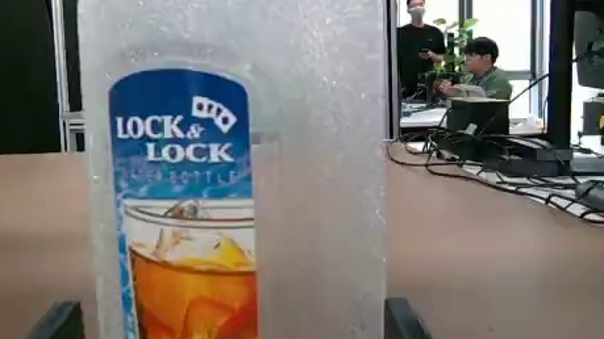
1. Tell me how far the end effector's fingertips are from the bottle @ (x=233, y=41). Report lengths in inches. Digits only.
3.3
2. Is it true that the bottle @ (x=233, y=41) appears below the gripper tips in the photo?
no
